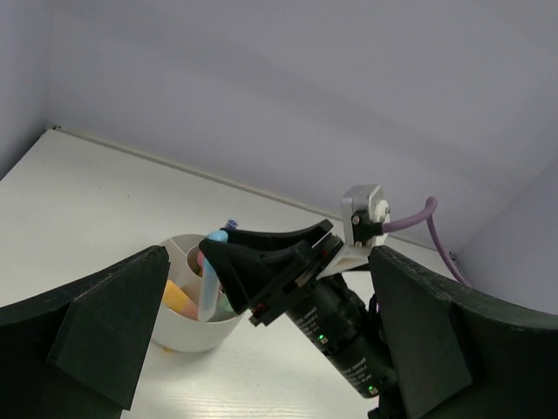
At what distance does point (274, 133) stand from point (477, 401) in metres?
0.751

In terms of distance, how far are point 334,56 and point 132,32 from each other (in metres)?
0.391

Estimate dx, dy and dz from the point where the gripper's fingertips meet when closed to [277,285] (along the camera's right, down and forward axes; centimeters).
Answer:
(0.3, 4.3, 13.3)

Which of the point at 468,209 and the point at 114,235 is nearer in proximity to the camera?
the point at 114,235

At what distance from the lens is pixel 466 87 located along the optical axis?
0.770 m

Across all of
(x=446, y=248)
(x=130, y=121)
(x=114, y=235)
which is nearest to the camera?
(x=114, y=235)

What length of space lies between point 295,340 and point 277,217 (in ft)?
1.010

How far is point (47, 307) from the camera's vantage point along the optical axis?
3.19 inches

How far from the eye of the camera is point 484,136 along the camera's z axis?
0.855 meters

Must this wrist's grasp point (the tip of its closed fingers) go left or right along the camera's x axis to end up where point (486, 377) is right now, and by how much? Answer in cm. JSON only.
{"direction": "right", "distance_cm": 4.6}

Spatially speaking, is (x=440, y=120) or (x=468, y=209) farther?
(x=468, y=209)

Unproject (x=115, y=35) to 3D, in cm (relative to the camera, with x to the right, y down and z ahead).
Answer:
(-30.7, -33.1, 62.4)

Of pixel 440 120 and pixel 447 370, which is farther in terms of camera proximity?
pixel 440 120

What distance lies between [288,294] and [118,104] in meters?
0.619

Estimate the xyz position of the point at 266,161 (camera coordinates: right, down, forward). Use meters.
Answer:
(-0.036, -0.129, 0.828)

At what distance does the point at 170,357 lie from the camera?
439 millimetres

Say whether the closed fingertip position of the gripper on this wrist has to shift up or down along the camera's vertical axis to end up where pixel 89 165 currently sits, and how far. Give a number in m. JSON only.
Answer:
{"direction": "up", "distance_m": 0.108}

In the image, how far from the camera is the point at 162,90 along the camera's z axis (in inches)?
27.43

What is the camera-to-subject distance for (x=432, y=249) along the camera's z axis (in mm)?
1064

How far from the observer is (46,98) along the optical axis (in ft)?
2.187

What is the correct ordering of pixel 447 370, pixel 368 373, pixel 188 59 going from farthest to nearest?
pixel 188 59, pixel 368 373, pixel 447 370

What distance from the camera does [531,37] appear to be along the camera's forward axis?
28.14 inches

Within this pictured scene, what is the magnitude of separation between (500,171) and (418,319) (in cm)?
101.7

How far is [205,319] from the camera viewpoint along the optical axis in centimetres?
39.0

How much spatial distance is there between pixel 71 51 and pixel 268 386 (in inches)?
26.75

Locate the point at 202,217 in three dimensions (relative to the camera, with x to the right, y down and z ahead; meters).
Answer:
(-0.154, 0.006, 0.669)

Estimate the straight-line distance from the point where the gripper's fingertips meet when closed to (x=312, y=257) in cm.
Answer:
12.8
